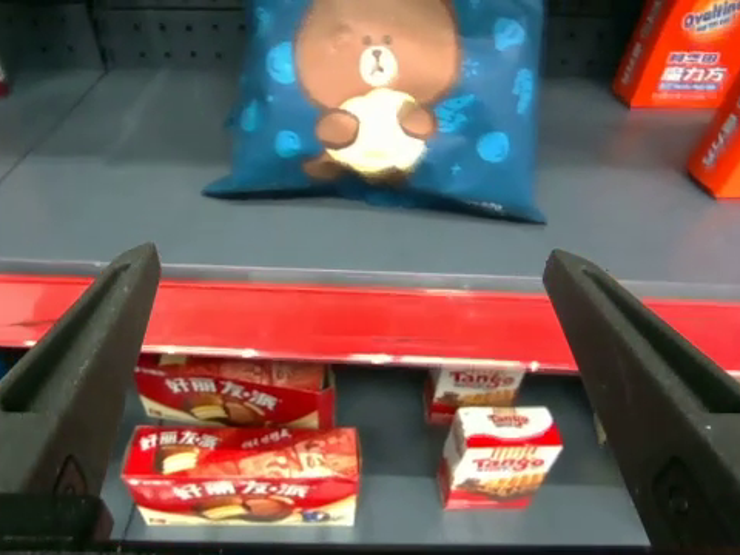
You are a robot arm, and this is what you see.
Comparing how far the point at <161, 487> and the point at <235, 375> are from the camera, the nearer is the point at <161, 487>.
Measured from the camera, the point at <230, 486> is 0.507 m away.
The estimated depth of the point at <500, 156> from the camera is 0.283 m.
